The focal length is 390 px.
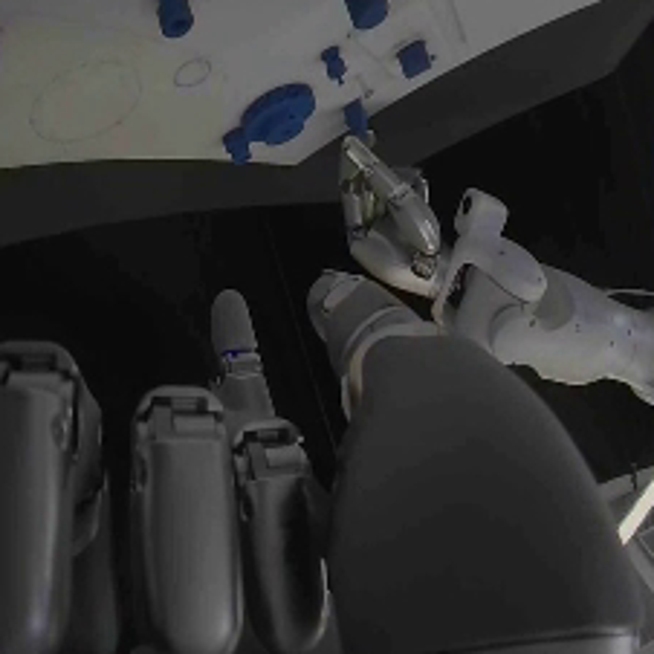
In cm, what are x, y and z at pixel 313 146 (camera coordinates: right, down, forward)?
(-1.5, -16.7, 43.1)

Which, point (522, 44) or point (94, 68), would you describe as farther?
point (522, 44)

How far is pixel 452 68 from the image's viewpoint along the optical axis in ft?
1.147

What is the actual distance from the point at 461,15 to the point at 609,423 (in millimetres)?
1309

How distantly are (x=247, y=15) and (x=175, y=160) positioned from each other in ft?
0.551

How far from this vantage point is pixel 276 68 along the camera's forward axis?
24.4cm

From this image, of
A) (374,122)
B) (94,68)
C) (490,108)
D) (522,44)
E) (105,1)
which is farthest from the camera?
(490,108)

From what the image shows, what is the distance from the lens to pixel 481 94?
0.484 m

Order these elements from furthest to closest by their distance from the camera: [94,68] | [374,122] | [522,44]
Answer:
[374,122] > [522,44] > [94,68]

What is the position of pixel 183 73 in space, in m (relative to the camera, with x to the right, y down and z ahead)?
(-0.082, -0.119, 0.201)

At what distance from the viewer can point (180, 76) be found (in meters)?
0.202

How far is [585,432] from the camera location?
44.76 inches

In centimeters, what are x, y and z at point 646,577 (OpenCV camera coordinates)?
(207.9, 124.3, 177.1)

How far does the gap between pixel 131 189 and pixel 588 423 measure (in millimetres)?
1391

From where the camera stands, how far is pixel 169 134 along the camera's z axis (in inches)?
10.06

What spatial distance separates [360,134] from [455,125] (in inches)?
13.07

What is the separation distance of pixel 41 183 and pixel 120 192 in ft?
0.284

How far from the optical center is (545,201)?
3.307 ft

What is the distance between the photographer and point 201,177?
1.214 ft

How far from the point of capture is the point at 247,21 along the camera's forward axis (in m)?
0.167

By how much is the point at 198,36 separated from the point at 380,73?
0.199 m

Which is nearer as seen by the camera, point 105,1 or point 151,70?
point 105,1

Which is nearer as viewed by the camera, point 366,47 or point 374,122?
point 366,47
